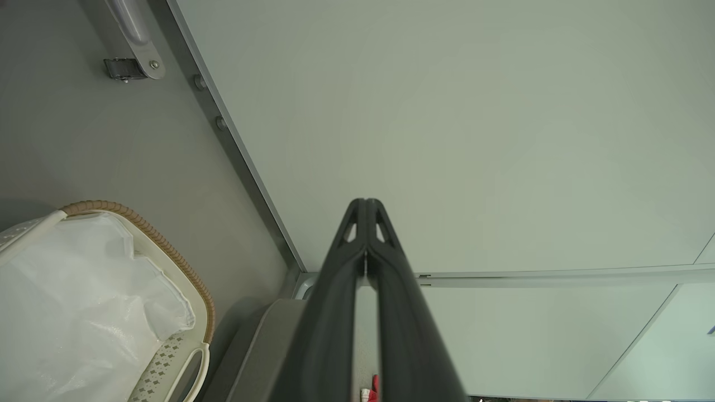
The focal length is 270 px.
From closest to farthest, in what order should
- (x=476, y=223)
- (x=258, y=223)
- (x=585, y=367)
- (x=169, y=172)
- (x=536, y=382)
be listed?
1. (x=169, y=172)
2. (x=476, y=223)
3. (x=258, y=223)
4. (x=585, y=367)
5. (x=536, y=382)

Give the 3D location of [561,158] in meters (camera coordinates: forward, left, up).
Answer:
(0.551, -0.414, 0.070)

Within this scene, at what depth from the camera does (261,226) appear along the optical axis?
2.743ft

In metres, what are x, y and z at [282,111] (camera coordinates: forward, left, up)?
(0.597, 0.166, 0.176)

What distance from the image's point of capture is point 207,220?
632 mm

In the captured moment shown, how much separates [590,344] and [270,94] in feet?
4.241

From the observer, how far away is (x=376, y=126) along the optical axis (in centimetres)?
58.5

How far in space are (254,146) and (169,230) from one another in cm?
25.9

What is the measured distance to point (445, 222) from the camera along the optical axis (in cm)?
71.5

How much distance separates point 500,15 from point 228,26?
1.584 ft

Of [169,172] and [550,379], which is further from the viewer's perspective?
[550,379]

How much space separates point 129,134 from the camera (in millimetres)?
473

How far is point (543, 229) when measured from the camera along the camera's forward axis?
0.671 metres

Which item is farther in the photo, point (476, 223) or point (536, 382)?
point (536, 382)

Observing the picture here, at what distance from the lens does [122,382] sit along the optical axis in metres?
0.367

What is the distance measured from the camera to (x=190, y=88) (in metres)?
0.613

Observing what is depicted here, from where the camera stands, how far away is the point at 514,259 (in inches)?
29.75

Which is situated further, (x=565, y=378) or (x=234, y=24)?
(x=565, y=378)

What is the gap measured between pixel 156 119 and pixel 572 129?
0.808 metres

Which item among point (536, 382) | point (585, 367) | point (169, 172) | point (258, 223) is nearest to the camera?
point (169, 172)

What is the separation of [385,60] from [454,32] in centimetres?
12.4

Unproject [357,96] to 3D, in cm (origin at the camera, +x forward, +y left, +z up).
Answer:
(55.3, 0.2, 19.3)

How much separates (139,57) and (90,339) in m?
0.430
